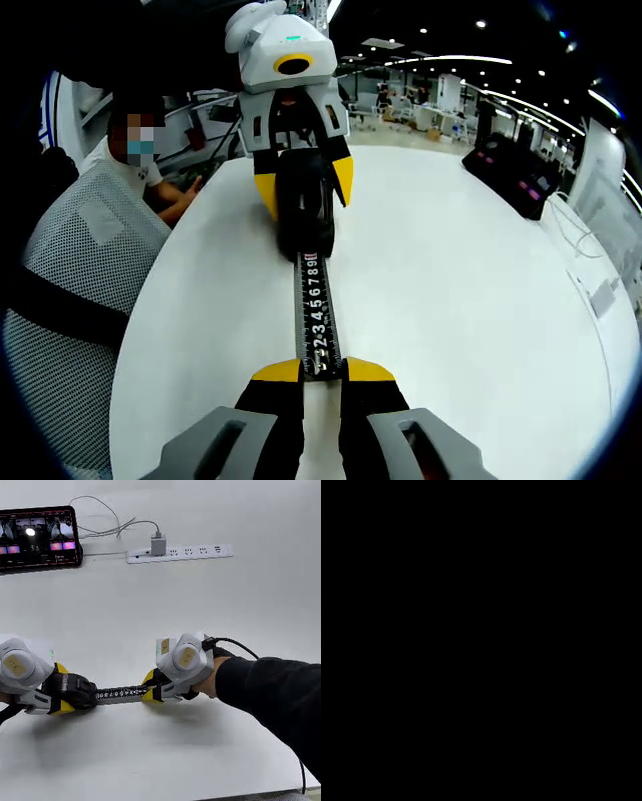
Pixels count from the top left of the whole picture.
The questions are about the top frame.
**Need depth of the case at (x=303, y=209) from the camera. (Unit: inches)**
Roughly 6.5in

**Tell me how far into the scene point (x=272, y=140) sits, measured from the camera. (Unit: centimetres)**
Roughly 17.1cm

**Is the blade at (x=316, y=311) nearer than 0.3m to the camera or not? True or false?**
True

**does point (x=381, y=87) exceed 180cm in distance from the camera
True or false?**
True

